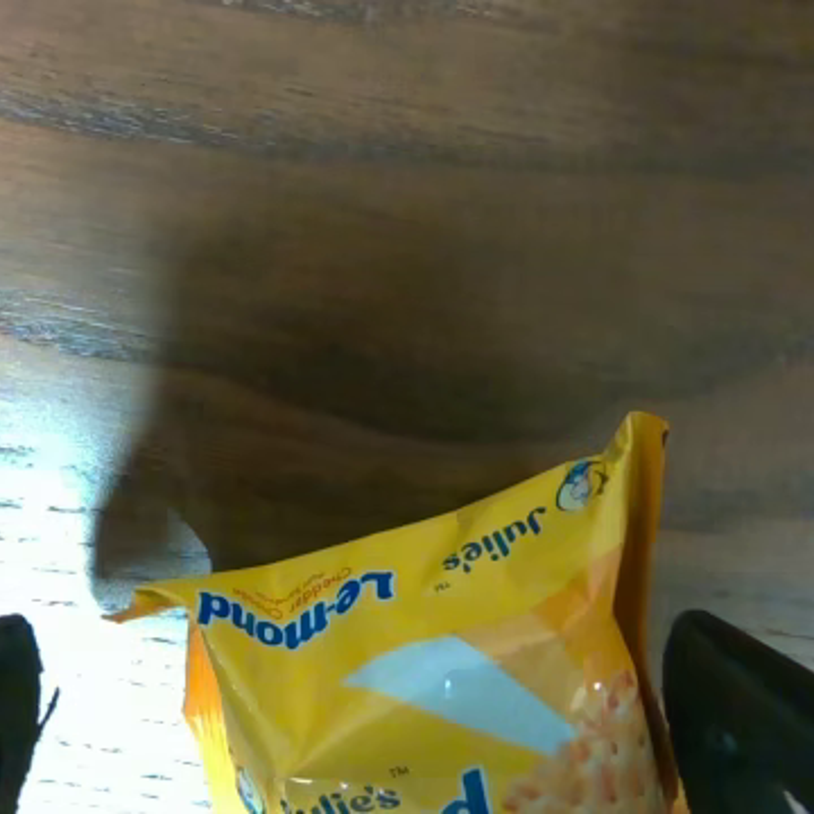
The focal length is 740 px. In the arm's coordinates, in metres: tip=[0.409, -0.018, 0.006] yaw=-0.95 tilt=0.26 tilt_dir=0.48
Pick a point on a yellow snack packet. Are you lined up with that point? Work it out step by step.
Yellow snack packet: pixel (421, 679)
Spot straight below the gripper: (339, 673)
Offset right in the image ≈ 0.008 m
Offset up in the image ≈ 0.006 m
Image right, in the arm's axes = (cos(yaw), sin(yaw)) = (cos(-0.95), sin(-0.95)) = (0.582, -0.813)
Image up, in the arm's axes = (-sin(yaw), cos(yaw)) = (0.813, 0.582)
Move = offset right × image right + offset up × image up = 0.008 × (0.582, -0.813) + 0.006 × (0.813, 0.582) = (0.010, -0.003) m
Goal = tip + move = (0.409, -0.018) + (0.010, -0.003) = (0.419, -0.021) m
Distance to move = √(0.010² + (-0.003)²) = 0.010 m
Lined up (within 0.02 m)? 0.010 < 0.02, so yes
